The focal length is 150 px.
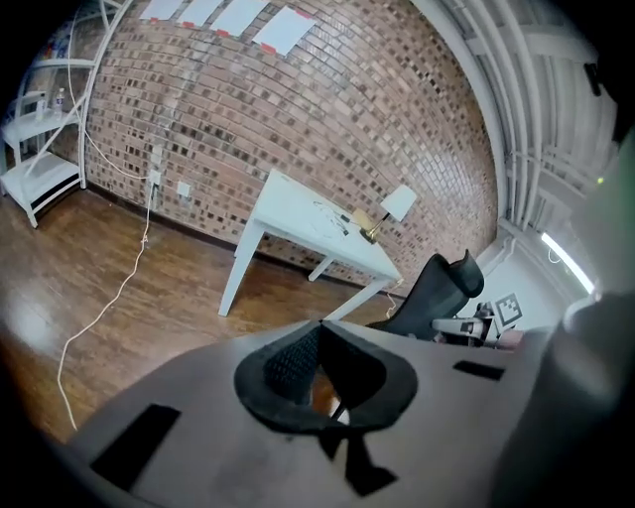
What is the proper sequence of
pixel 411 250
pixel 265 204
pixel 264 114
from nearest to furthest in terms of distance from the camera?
pixel 265 204 → pixel 264 114 → pixel 411 250

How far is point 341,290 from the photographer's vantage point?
1664mm

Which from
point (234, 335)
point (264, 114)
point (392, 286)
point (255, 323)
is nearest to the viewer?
point (264, 114)

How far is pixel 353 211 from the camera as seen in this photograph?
3.726 feet

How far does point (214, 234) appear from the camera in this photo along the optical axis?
1018 millimetres

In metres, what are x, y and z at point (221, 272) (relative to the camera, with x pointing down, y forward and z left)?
(0.170, 0.959, 0.689)

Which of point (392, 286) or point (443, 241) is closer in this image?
point (443, 241)

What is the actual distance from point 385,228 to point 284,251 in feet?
3.080

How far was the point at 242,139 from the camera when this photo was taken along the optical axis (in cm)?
67.8

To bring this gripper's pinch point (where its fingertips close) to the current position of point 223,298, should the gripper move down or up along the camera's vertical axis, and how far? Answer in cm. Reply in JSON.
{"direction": "down", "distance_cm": 19.2}

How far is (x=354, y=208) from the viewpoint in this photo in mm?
1118

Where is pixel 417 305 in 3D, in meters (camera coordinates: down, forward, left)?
(0.285, 0.646, -0.500)

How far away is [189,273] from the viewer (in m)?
0.791

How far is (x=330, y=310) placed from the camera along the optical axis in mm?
1347

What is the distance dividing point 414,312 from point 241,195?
1.220m

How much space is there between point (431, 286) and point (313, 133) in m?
1.042

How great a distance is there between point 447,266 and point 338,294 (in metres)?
1.140

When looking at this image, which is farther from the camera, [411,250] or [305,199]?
[411,250]

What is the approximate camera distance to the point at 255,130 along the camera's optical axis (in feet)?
2.181

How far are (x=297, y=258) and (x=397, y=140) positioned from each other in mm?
1220

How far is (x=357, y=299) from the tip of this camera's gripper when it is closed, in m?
0.889

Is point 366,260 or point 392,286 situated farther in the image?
point 392,286

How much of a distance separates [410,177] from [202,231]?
167.1 cm

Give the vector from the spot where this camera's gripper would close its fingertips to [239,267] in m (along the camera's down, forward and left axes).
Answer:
(0.019, 0.428, 0.311)

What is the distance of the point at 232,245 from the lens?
3.620 feet

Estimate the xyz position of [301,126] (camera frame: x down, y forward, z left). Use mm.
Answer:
(-687, 699, 94)

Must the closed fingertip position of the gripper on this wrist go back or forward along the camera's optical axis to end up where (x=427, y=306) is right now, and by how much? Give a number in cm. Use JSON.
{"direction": "forward", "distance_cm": 53.6}
